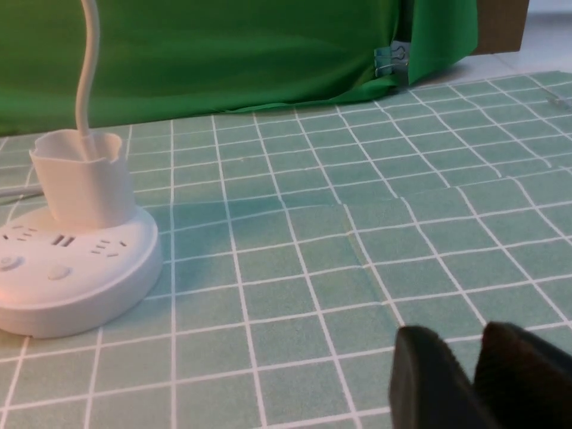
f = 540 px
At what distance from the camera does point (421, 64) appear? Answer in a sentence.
Point (421, 64) appears at a camera distance of 67 centimetres.
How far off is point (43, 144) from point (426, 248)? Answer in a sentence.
From point (426, 248) to point (43, 144) it is 29 centimetres.
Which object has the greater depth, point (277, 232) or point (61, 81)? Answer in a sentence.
Between point (61, 81) and point (277, 232), the one that lies farther from the camera is point (61, 81).
